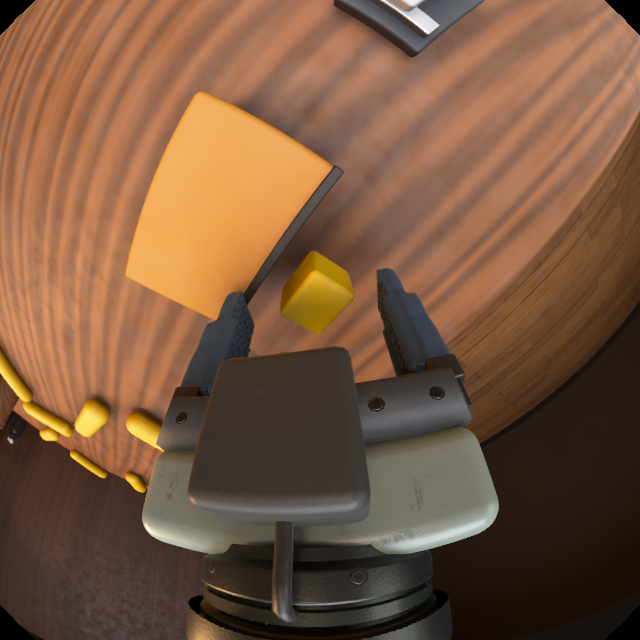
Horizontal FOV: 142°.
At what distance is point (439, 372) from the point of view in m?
0.071

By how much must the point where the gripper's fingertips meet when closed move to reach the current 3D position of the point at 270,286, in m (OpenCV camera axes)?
(-0.038, -0.016, 0.062)

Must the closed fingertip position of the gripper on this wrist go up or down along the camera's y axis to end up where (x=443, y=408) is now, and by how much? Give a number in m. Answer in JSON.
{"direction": "down", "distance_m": 0.037}

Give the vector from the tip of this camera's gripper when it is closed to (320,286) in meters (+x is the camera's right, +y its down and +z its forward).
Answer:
(0.006, -0.005, -0.022)

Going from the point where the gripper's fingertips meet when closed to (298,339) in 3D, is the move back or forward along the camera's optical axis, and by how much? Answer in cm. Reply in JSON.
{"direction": "forward", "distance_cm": 10.1}

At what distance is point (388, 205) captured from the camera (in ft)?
0.586

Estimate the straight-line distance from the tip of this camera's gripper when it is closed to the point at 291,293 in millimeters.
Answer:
18

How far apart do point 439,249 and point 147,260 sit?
0.225 meters

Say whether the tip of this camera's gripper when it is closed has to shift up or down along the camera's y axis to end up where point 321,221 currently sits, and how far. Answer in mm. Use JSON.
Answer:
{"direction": "up", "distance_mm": 62}

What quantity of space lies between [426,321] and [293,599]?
0.343 ft

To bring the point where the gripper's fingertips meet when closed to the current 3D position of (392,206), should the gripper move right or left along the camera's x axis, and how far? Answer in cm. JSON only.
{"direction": "right", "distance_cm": 6.1}

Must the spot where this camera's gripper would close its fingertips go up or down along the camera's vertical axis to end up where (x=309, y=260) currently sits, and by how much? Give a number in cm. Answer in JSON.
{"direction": "up", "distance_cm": 2.1}

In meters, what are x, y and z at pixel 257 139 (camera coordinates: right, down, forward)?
(-0.031, -0.089, 0.104)

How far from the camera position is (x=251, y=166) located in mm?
112

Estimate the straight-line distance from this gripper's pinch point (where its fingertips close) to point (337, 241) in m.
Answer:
0.065

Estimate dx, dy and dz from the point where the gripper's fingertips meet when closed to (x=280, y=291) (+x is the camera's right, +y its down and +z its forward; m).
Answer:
(-0.029, -0.012, 0.066)

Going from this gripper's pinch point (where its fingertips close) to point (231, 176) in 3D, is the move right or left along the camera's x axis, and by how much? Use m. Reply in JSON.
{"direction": "left", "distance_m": 0.041}

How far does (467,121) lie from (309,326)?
196 millimetres

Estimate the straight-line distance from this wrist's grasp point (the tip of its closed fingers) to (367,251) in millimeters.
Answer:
76

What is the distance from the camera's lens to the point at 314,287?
0.136 m
